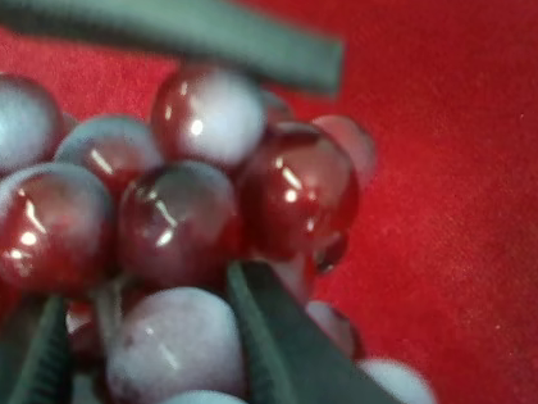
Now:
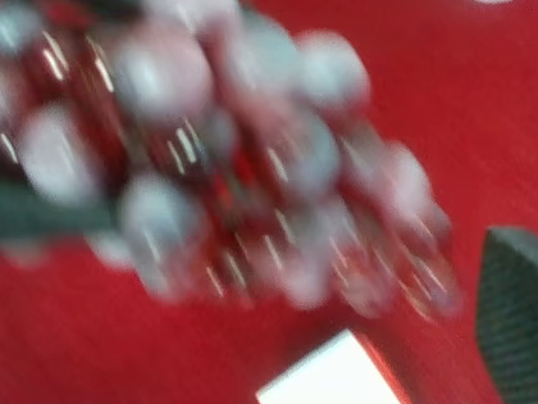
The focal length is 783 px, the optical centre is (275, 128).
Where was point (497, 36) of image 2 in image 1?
out of view
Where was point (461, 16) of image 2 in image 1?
out of view
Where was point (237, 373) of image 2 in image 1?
out of view
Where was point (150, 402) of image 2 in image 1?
out of view
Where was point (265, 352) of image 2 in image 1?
out of view
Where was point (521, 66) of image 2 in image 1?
out of view
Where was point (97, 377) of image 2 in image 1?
out of view
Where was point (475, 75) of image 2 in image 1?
out of view
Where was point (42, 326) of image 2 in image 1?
out of view
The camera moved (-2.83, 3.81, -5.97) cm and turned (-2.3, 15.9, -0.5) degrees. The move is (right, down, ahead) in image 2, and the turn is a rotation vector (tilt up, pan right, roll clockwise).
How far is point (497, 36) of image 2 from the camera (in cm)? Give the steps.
In image 1: out of view, so can't triangulate
Estimated depth ~ 46.7 cm
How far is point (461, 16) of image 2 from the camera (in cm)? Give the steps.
In image 1: out of view, so can't triangulate
Estimated depth ~ 47.8 cm
